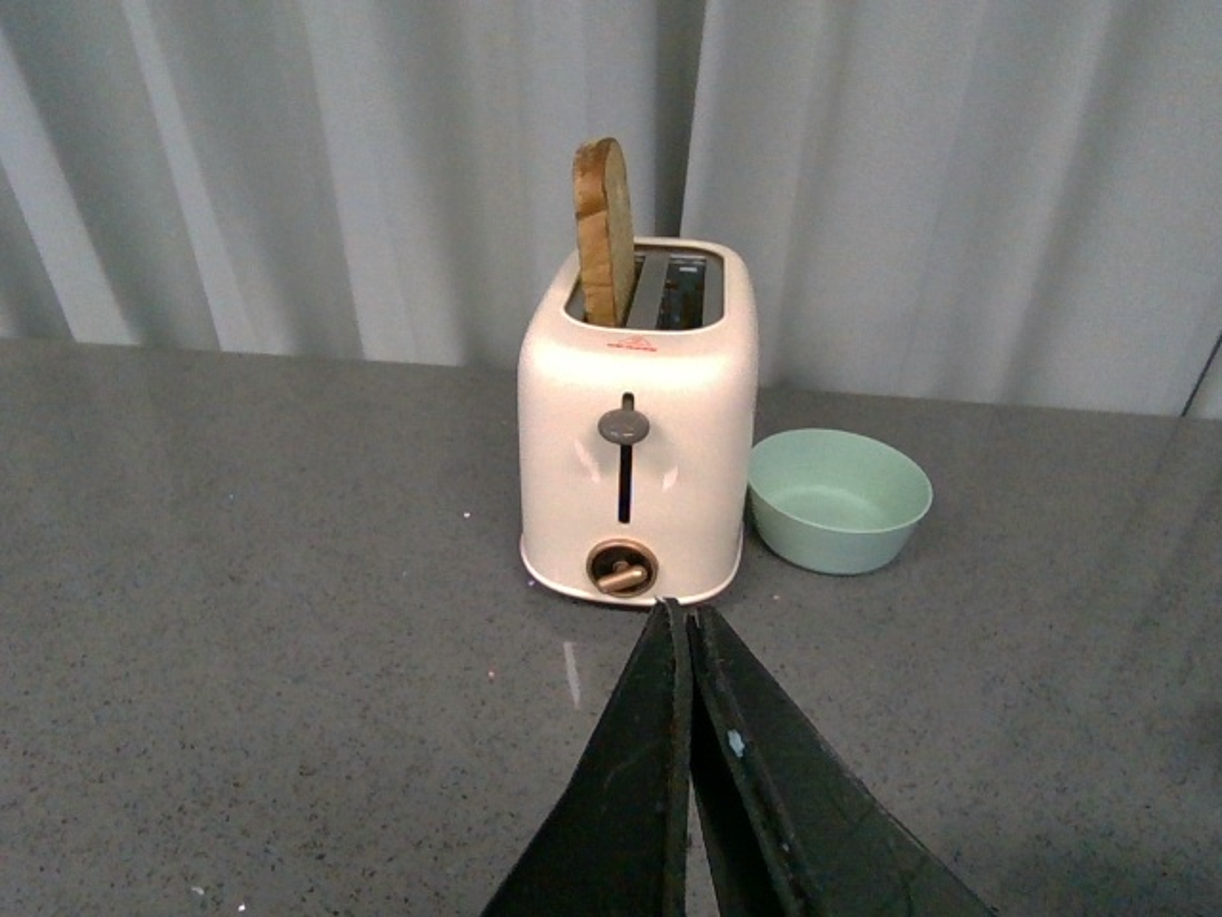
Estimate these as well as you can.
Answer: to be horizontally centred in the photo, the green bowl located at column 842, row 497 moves left.
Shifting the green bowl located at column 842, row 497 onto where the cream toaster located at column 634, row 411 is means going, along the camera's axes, 15.8 centimetres to the left, 4.7 centimetres up and 20.0 centimetres back.
